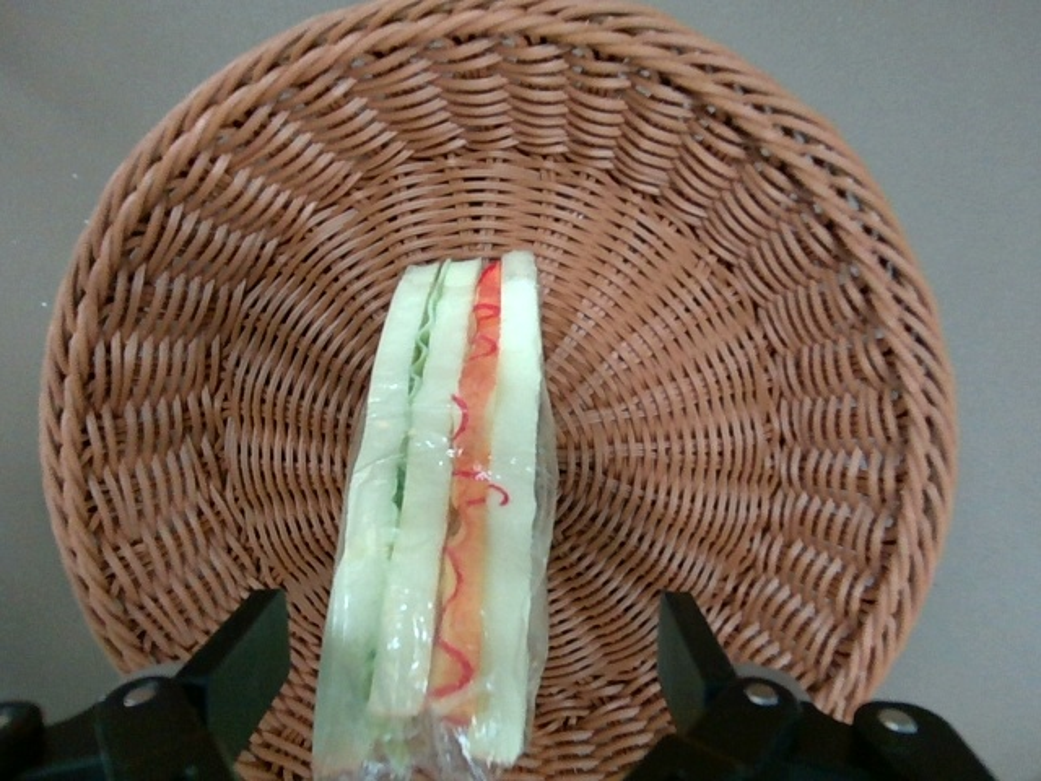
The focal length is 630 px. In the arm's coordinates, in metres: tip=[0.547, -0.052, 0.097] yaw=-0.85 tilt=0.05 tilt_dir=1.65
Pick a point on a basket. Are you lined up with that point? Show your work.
Basket: at (749, 360)
Spot straight below the gripper: (478, 601)
Gap right in the image ≈ 0.093 m
Gap up in the image ≈ 0.056 m
Image right, in the arm's axes = (cos(yaw), sin(yaw)) = (cos(-0.85), sin(-0.85)) = (0.660, -0.751)
Image up, in the arm's axes = (-sin(yaw), cos(yaw)) = (0.751, 0.660)
Move = gap right × image right + gap up × image up = 0.093 × (0.660, -0.751) + 0.056 × (0.751, 0.660) = (0.103, -0.033) m
Goal = tip + move = (0.547, -0.052) + (0.103, -0.033) = (0.650, -0.085) m
Distance to move = √(0.103² + (-0.033)²) = 0.108 m
Lined up (within 0.02 m)? 0.108 ≥ 0.02, so no
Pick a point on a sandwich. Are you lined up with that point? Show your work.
Sandwich: at (448, 490)
Spot straight below the gripper: (478, 601)
Gap right in the image ≈ -0.007 m
Gap up in the image ≈ 0.029 m
Image right, in the arm's axes = (cos(yaw), sin(yaw)) = (cos(-0.85), sin(-0.85)) = (0.660, -0.751)
Image up, in the arm's axes = (-sin(yaw), cos(yaw)) = (0.751, 0.660)
Move = gap right × image right + gap up × image up = -0.007 × (0.660, -0.751) + 0.029 × (0.751, 0.660) = (0.017, 0.024) m
Goal = tip + move = (0.547, -0.052) + (0.017, 0.024) = (0.564, -0.028) m
Distance to move = √(0.017² + 0.024²) = 0.029 m
Lined up (within 0.02 m)? 0.029 ≥ 0.02, so no
